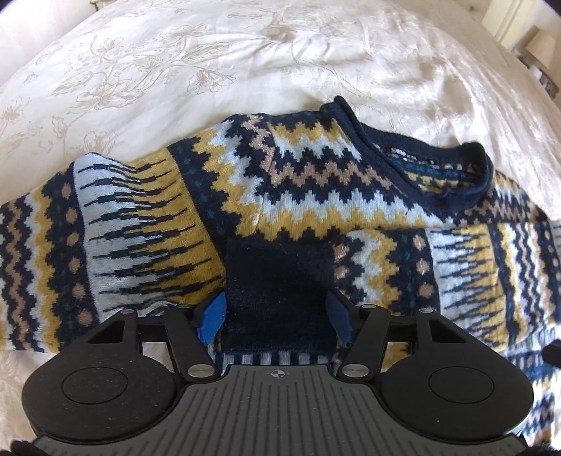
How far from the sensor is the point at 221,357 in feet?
0.431

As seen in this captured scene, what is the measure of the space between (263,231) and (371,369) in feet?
0.378

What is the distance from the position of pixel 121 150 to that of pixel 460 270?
28.8cm

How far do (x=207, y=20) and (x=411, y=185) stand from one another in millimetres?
372

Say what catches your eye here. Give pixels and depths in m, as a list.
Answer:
- knitted sweater [301, 182]: 0.179 m

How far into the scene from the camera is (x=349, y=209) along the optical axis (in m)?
0.175

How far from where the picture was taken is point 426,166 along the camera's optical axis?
21.0 cm

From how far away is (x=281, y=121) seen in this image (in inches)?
7.84

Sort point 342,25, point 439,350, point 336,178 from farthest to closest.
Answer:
1. point 342,25
2. point 336,178
3. point 439,350

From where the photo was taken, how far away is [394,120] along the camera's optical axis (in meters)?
0.227

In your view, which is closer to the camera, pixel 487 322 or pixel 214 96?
pixel 487 322

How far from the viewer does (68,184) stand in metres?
0.135

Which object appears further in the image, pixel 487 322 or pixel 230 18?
pixel 230 18

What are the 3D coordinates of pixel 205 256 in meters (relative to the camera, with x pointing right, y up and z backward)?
(-0.043, -0.014, -0.153)

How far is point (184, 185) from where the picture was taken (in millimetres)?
168

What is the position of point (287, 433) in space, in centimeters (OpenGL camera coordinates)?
(0.2, -4.0, -4.1)

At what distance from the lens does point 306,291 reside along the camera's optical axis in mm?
149

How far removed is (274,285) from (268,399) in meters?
0.097
